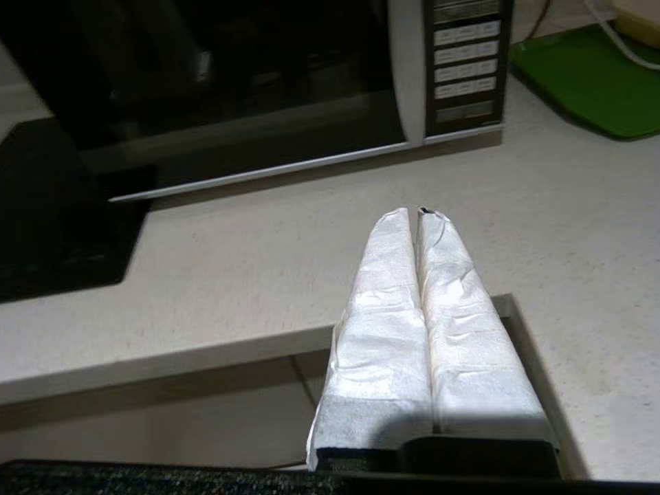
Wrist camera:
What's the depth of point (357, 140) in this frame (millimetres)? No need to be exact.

514mm

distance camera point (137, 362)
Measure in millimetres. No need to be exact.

434mm

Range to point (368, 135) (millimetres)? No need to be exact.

511mm

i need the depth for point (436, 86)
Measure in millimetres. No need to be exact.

466mm

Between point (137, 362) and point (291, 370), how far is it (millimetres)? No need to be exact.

148mm

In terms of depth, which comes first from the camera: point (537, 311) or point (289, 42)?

point (537, 311)

